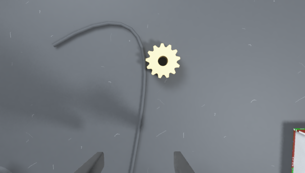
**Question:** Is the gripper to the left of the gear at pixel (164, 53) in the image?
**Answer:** Yep.

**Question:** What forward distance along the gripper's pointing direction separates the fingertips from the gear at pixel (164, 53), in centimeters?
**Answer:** 4.0 cm.

